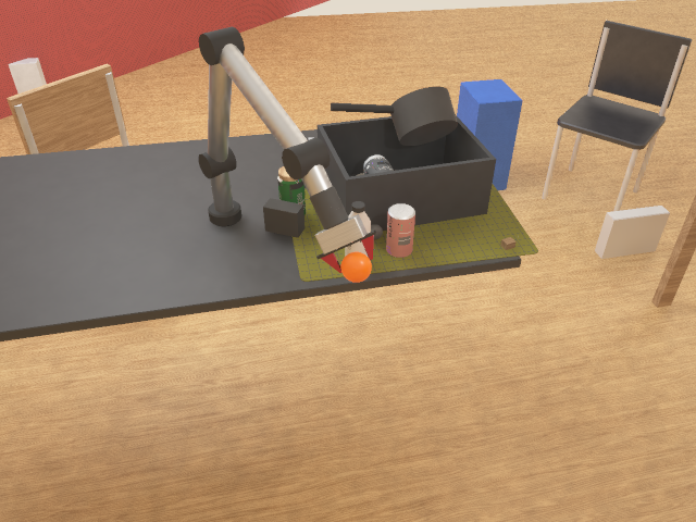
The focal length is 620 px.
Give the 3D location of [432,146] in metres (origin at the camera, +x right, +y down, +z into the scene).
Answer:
(0.252, -0.344, 1.856)

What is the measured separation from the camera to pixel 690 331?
2.556 m

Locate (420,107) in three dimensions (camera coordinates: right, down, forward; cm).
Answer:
(18.9, -40.2, 162.2)

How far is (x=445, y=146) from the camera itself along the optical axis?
6.118ft

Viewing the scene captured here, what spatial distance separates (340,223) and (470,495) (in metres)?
1.193

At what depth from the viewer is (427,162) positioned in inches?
74.32

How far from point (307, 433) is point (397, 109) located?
1161mm

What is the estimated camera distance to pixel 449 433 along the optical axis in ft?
7.124

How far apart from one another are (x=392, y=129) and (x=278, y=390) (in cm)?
108.1

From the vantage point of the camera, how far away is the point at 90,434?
2.183 m

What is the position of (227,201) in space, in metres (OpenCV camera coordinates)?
(-0.308, -0.153, 1.620)

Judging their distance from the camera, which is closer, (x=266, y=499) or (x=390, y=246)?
(x=390, y=246)

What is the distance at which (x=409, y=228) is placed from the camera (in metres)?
1.486

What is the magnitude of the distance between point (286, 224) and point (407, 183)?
32.2cm

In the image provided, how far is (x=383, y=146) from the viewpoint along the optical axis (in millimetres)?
1811

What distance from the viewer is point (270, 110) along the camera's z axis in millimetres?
1239

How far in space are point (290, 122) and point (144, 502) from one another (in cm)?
137.4

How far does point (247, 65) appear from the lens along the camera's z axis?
4.186 ft

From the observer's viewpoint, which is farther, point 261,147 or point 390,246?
point 261,147

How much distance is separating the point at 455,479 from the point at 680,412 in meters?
0.902
